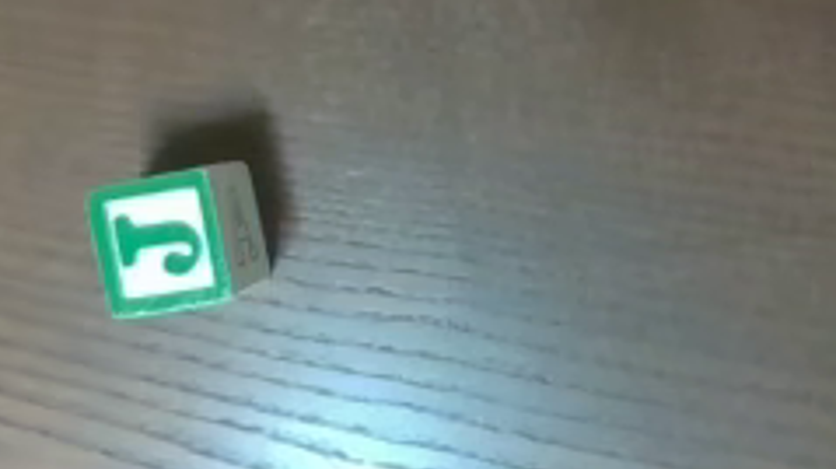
Q: Is the width of the green block above 1.8cm?
[1] No [2] Yes
A: 2
